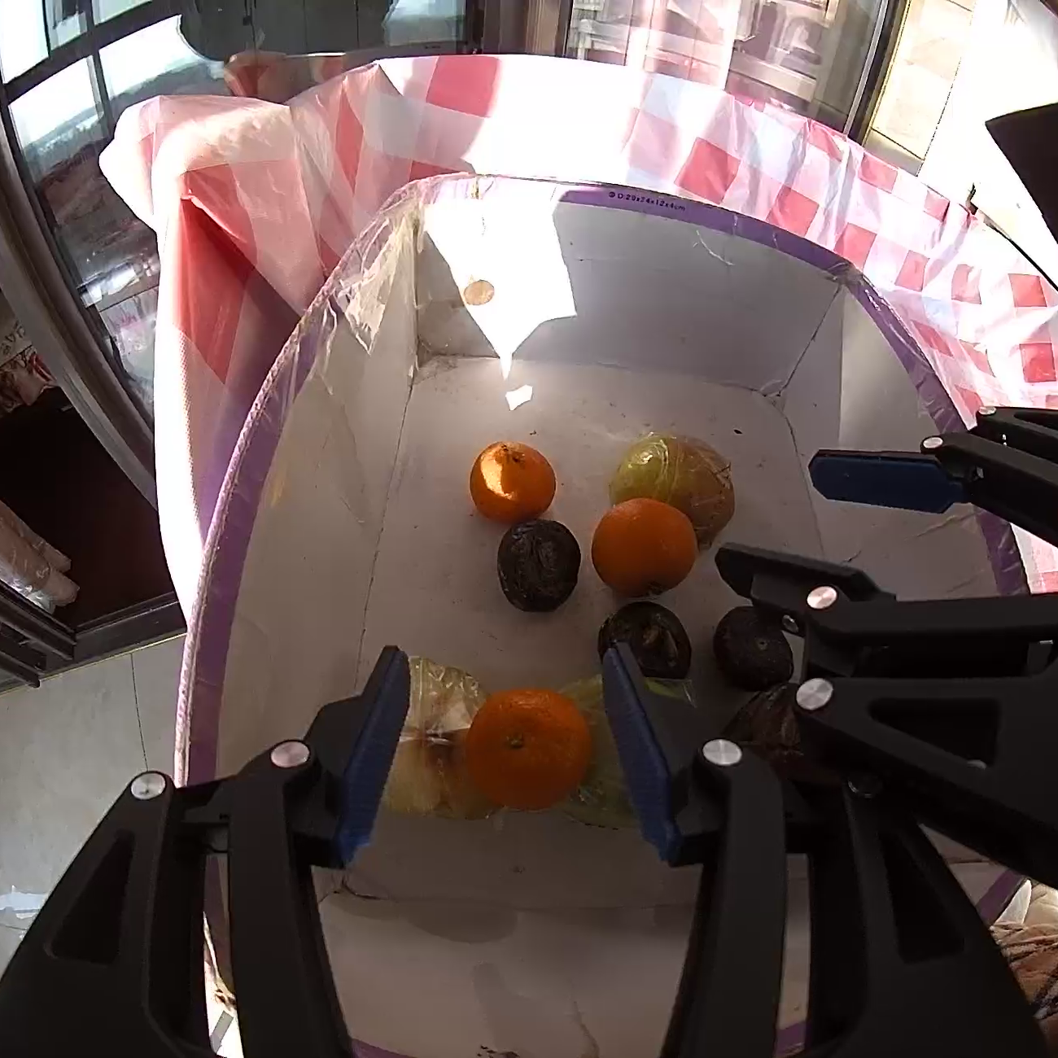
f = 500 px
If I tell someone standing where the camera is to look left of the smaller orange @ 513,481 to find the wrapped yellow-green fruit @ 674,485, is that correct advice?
no
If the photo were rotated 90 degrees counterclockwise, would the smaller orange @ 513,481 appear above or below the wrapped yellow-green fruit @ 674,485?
below
